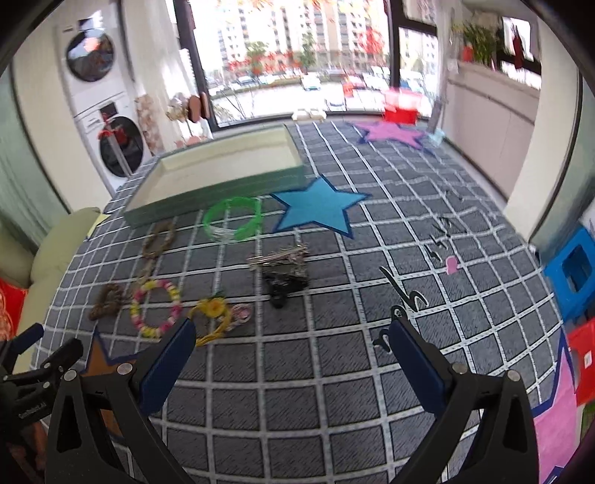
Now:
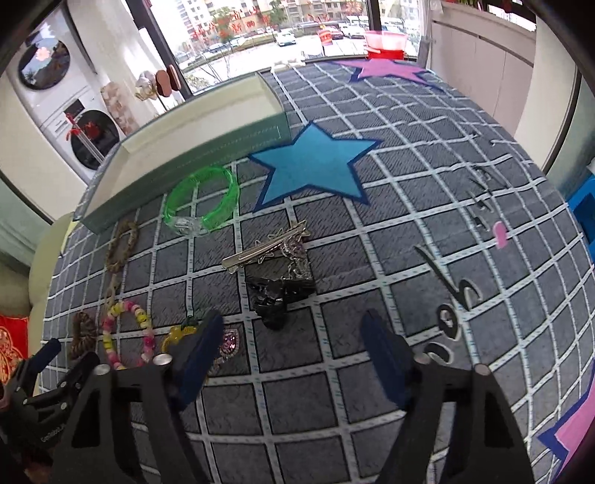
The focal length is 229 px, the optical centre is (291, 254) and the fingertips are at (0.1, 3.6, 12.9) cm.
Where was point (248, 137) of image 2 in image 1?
[272, 180]
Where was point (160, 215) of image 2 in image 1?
[196, 224]
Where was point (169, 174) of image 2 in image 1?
[206, 195]
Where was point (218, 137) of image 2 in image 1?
[249, 176]
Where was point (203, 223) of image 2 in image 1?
[233, 236]
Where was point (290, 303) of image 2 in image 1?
[290, 292]
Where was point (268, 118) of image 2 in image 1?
[289, 168]
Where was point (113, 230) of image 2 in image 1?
[149, 228]
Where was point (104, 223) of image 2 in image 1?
[142, 221]
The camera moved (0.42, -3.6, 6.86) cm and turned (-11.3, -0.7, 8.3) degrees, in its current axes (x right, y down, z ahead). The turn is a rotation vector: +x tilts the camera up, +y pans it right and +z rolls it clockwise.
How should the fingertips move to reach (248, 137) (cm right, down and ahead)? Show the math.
In image 1: (272, 180)
Lens distortion: too large to triangulate
Depth by eye ≈ 19.8 cm
Right of the camera ≈ -4.1 cm
Down from the camera ≈ -11.2 cm
From the fingertips = (right, down, depth) − fingertips = (-4.1, -11.2, 19.8) − (0.1, 3.6, 12.9) = (-4.2, -14.8, 6.9) cm
Is that point where the fingertips would close? no
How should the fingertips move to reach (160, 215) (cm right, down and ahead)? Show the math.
In image 1: (196, 224)
Lens distortion: too large to triangulate
Depth by eye ≈ 20.6 cm
Right of the camera ≈ -13.4 cm
Down from the camera ≈ -4.0 cm
From the fingertips = (right, down, depth) − fingertips = (-13.4, -4.0, 20.6) − (0.1, 3.6, 12.9) = (-13.5, -7.6, 7.7) cm
Is that point where the fingertips would close? no
